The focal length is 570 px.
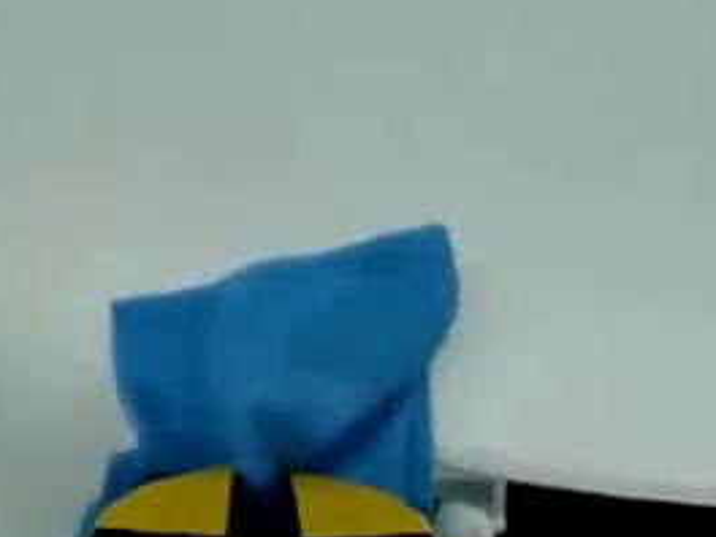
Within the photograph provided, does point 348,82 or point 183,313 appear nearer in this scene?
point 183,313

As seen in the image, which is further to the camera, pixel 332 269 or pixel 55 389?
pixel 55 389

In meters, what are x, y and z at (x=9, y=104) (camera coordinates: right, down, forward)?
(-0.132, -0.063, 0.183)

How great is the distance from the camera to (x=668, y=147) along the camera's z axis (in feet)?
0.501

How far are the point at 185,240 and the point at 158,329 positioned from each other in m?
0.041

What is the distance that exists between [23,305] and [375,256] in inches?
4.59

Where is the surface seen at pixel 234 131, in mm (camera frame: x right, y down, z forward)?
(-37, -42, 168)

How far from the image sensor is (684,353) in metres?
0.137

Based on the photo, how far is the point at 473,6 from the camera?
0.173 meters

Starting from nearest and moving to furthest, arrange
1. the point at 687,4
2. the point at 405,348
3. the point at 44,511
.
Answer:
1. the point at 405,348
2. the point at 44,511
3. the point at 687,4

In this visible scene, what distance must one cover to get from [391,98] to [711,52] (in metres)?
0.117

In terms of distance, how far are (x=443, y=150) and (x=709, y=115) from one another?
91mm

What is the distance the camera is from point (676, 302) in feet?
0.462

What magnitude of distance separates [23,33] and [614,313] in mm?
240

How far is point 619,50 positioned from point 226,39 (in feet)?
0.435

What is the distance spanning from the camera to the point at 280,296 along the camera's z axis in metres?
0.119

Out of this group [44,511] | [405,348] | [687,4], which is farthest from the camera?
[687,4]

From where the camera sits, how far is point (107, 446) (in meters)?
0.144

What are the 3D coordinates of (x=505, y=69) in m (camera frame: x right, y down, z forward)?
(0.048, -0.059, 0.165)

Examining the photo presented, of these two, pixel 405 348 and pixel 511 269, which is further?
pixel 511 269

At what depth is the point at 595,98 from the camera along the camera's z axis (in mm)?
159

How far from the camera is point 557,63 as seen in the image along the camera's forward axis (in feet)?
0.537

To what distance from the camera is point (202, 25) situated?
18.2 centimetres
